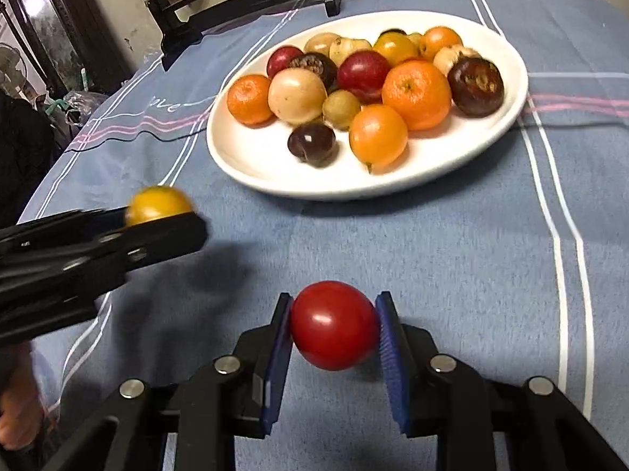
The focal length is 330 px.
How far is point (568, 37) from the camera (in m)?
0.236
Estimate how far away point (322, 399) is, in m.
0.135
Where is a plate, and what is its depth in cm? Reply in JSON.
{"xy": [255, 158], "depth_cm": 24.0}
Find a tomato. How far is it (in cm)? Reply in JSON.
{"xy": [333, 319], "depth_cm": 10.1}
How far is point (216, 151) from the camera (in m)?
0.219
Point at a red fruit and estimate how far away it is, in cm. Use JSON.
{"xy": [362, 73], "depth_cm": 22.4}
